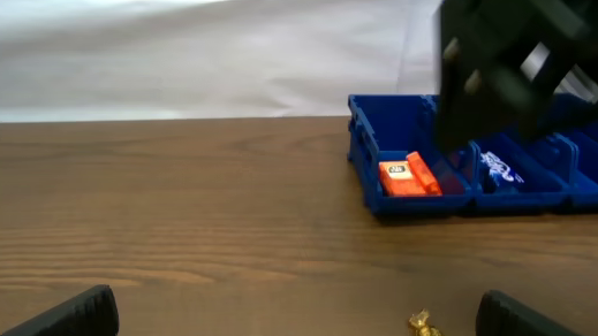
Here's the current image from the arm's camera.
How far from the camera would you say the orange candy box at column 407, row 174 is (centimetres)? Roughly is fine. about 41 centimetres
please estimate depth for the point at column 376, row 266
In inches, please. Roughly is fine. about 13 inches
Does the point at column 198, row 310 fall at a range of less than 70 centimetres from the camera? yes
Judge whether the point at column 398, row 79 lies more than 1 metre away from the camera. no
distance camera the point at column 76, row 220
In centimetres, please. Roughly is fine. about 39 centimetres
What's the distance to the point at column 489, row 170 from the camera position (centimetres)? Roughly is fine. about 41 centimetres
